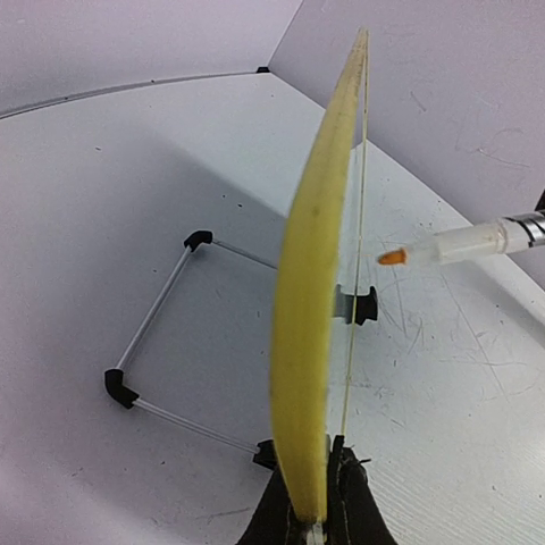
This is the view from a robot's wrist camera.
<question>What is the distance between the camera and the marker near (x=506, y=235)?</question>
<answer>Close to 9.7 centimeters.</answer>
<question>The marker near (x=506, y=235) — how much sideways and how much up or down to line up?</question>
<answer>Move 5.1 centimeters to the right and 5.3 centimeters up.</answer>
